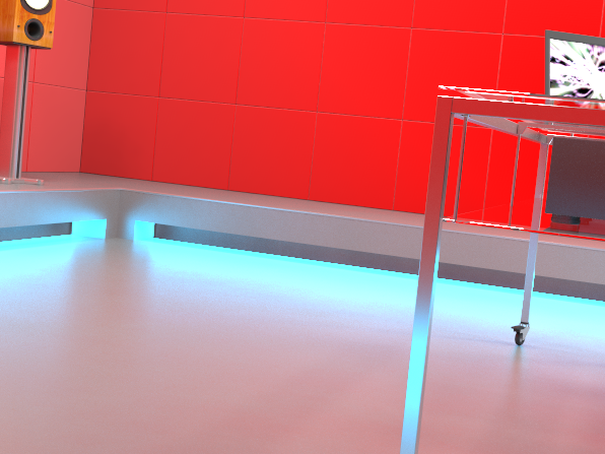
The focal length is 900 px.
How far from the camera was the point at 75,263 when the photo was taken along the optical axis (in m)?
3.71

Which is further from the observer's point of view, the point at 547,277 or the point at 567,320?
the point at 547,277

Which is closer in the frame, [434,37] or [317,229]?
[317,229]

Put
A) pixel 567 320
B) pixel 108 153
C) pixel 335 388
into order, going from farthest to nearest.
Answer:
1. pixel 108 153
2. pixel 567 320
3. pixel 335 388

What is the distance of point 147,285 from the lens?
335cm

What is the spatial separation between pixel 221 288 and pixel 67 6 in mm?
2640

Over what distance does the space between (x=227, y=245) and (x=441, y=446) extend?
2924 millimetres

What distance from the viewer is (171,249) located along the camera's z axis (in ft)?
14.4

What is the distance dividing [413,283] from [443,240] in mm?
242

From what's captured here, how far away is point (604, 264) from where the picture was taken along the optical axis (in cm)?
378

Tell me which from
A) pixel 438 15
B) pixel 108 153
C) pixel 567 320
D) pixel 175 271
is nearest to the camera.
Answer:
pixel 567 320

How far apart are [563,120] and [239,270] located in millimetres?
2701

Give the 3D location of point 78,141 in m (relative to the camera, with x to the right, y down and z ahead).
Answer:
(-1.35, -0.52, 5.58)

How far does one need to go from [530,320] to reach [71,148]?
3241 millimetres

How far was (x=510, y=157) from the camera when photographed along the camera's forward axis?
469 centimetres

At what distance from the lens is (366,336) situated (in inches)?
110

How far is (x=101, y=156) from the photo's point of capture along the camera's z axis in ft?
18.3

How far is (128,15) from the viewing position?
5459mm

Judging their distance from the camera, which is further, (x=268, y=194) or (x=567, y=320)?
(x=268, y=194)

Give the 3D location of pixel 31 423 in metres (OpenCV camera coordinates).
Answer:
(-0.51, 0.37, 1.76)

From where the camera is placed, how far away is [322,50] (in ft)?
16.5

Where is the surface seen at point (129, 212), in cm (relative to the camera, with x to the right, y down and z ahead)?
(-86, -7, 460)

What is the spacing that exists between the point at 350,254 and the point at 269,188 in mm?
961
